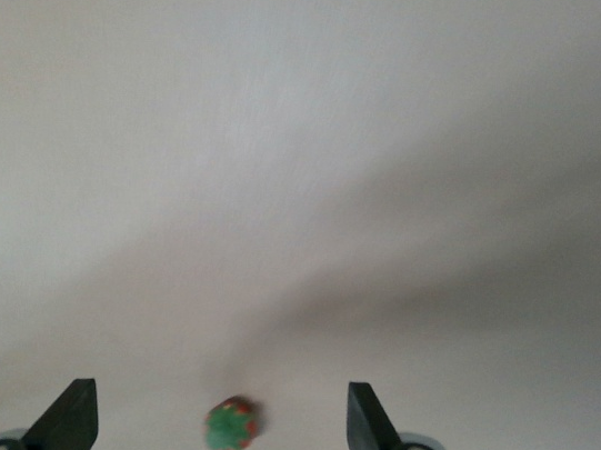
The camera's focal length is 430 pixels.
The small strawberry @ (230, 425): how wide? No need to be exact.
Answer: 4 cm
camera to the small strawberry @ (230, 425) distance pls
No need to be exact.
Answer: 27 cm
